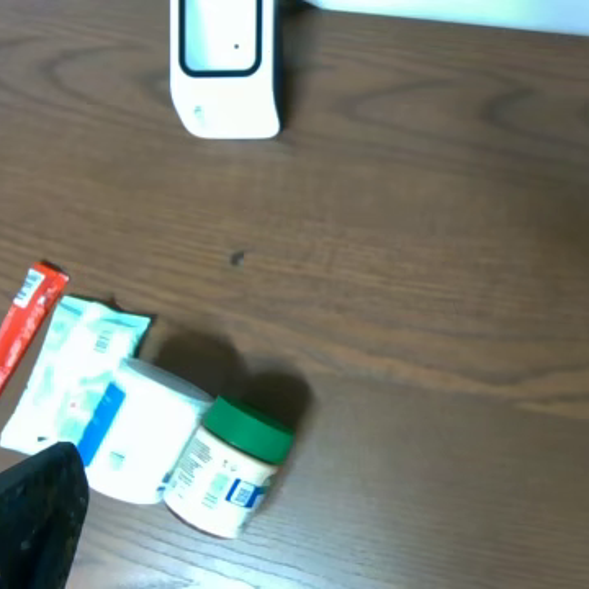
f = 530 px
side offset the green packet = left: 21.0 centimetres
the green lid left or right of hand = left
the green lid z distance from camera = 37.5 centimetres
